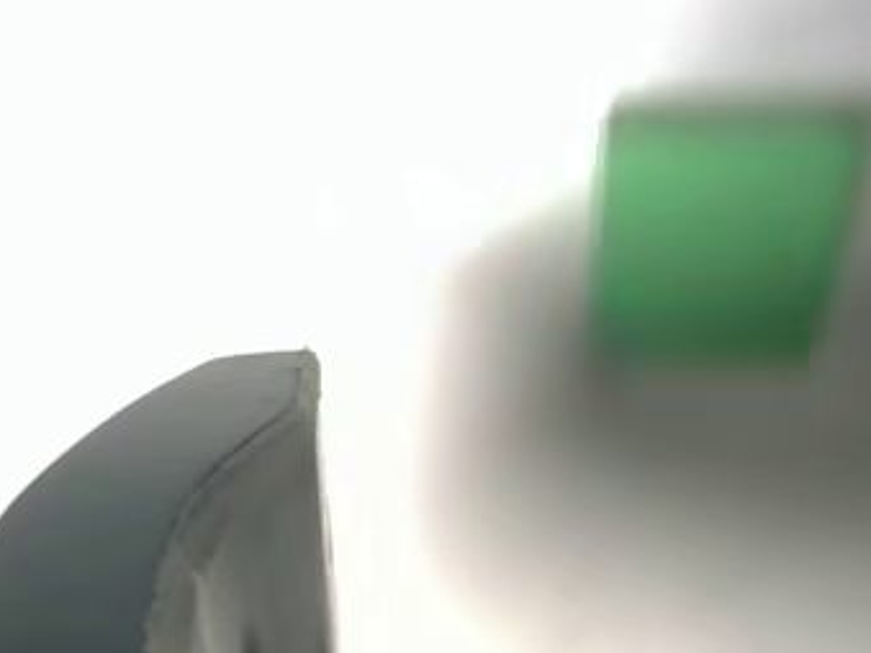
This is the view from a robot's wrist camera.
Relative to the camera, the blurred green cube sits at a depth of 8.0 in.
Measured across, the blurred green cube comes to 1.9 in.
